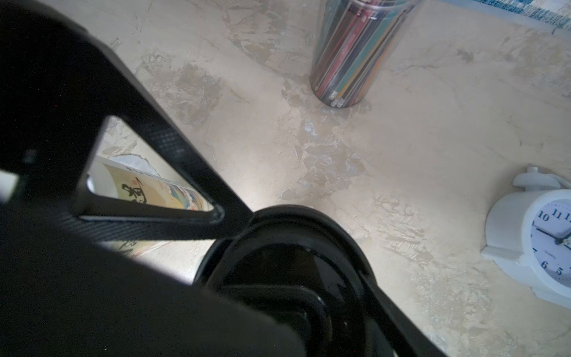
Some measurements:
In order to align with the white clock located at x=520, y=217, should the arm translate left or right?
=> right
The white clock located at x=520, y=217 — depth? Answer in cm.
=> approximately 21.9 cm
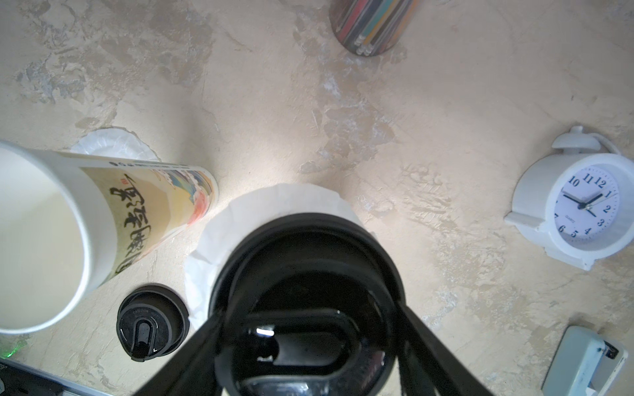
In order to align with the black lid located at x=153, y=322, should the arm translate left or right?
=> left
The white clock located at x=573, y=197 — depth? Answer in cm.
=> approximately 24.5 cm
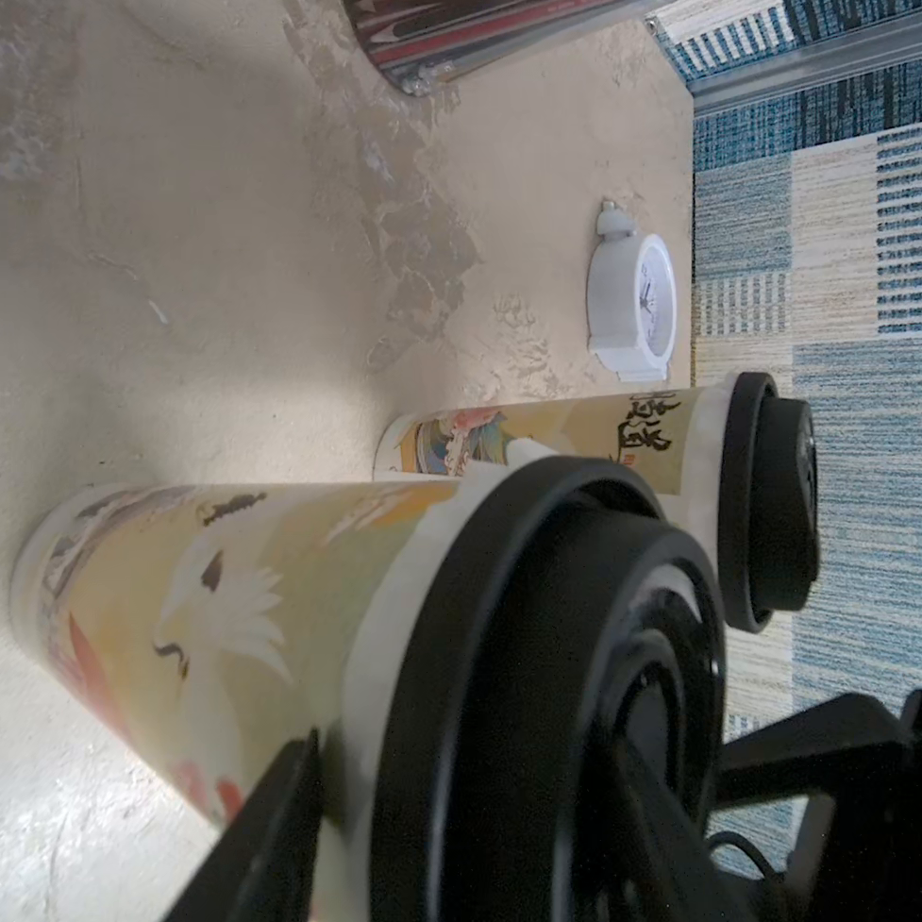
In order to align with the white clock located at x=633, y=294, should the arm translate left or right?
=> right
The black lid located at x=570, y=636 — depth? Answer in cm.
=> approximately 7.9 cm
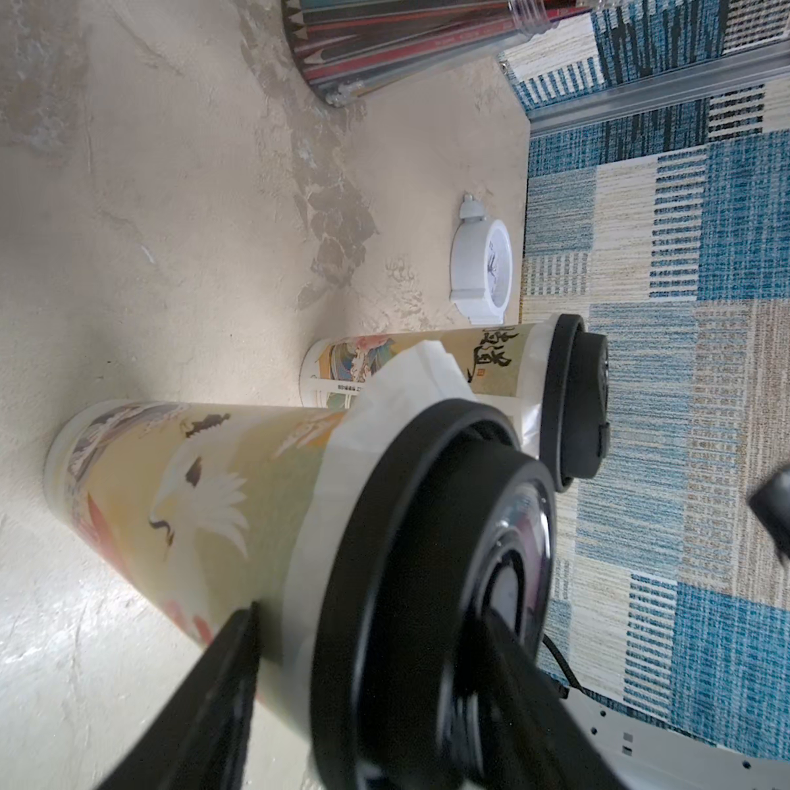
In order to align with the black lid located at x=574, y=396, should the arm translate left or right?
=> right
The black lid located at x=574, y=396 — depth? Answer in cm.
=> approximately 22.7 cm
